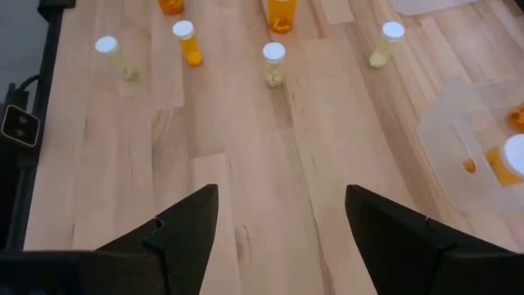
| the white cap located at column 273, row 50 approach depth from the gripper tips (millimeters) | 243 |
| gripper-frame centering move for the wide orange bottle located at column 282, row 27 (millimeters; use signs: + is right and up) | (23, 89) |
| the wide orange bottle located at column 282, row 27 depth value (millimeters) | 404 |
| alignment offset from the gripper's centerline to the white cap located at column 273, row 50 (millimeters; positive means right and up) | (5, 56) |
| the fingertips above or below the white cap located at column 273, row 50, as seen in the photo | below |
